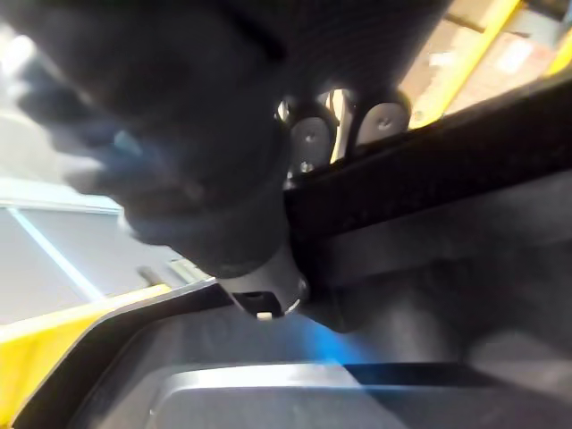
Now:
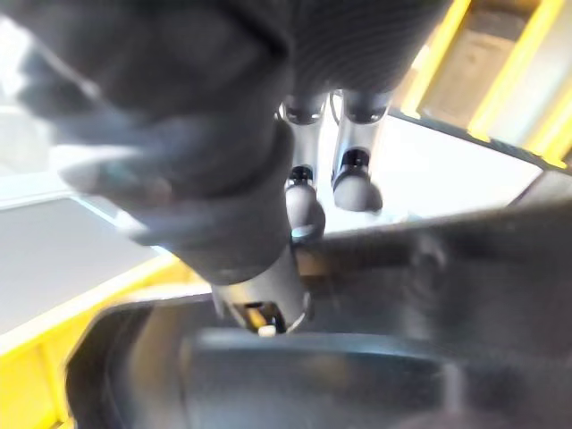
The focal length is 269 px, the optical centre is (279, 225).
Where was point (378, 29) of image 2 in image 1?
on the gripper
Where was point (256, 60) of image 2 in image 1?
on the gripper
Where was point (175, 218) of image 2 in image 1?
moved
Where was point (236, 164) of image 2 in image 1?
on the gripper
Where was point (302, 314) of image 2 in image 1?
on the gripper
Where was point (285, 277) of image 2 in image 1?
on the gripper
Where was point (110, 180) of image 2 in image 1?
on the gripper
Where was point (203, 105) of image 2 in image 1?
on the gripper
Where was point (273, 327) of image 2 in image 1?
on the gripper
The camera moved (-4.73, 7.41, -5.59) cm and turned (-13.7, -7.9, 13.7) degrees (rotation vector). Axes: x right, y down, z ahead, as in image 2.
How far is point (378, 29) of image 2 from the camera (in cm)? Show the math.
In image 1: it moves with the camera, so can't triangulate
Estimated depth ≈ 6.6 cm
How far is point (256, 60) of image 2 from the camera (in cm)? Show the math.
In image 1: it moves with the camera, so can't triangulate
Estimated depth ≈ 4.0 cm
